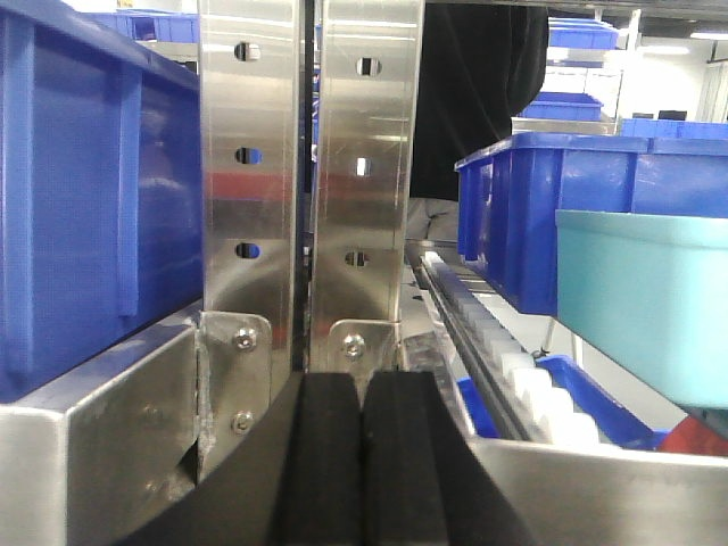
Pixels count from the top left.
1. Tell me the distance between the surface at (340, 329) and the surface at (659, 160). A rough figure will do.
Estimated: 36 cm.
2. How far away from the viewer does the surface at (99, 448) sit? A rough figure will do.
The camera is 22 cm from the surface at (99, 448).
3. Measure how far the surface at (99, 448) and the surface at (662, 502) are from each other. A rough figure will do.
Looks like 22 cm.
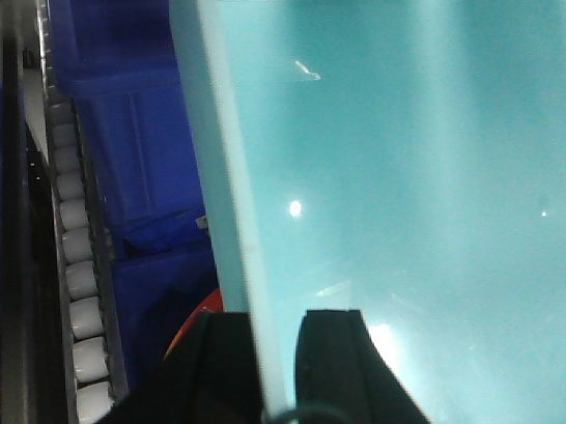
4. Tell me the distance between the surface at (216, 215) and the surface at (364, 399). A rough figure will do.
Estimated: 8 cm.
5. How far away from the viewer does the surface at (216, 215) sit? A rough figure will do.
The camera is 15 cm from the surface at (216, 215).
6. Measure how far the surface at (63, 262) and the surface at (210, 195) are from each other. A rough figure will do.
Looks like 37 cm.
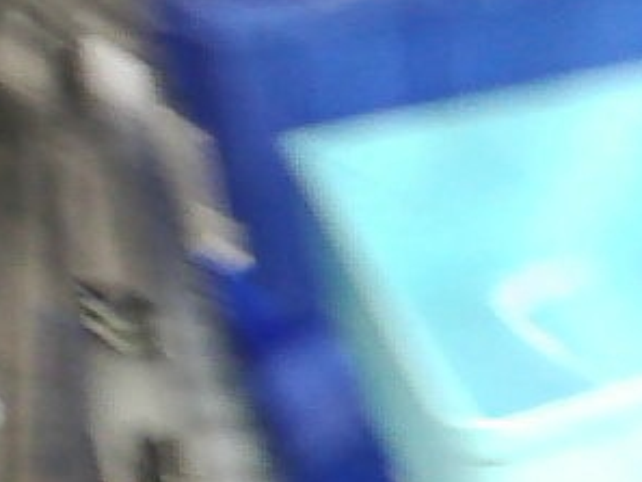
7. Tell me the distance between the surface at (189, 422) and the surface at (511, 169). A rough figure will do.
Estimated: 20 cm.
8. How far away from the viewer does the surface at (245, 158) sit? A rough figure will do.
The camera is 52 cm from the surface at (245, 158).
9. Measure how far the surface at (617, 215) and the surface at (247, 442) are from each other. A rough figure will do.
Looks like 22 cm.
